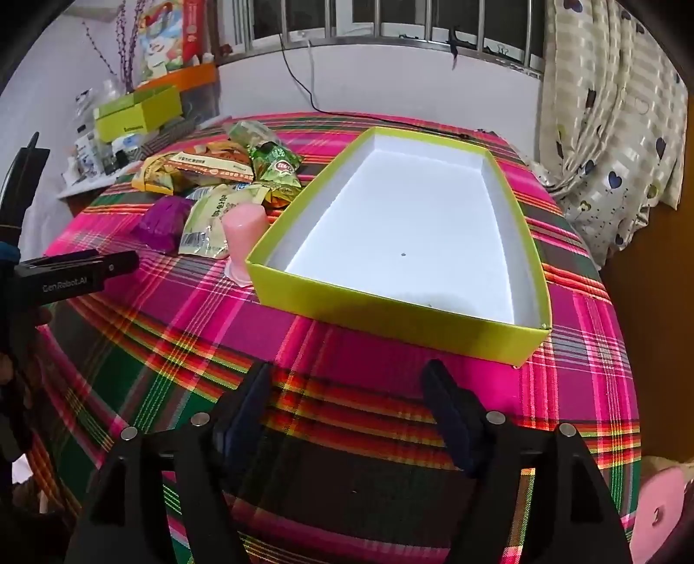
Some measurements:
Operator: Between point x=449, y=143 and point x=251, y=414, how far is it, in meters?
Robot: 0.341 m
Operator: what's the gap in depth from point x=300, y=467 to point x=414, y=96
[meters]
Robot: 0.473 m
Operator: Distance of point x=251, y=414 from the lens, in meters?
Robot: 0.081 m
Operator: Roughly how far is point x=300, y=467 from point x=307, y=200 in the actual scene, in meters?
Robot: 0.159 m
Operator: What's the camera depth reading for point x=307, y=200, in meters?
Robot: 0.175 m
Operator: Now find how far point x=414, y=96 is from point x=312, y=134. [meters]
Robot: 0.414 m
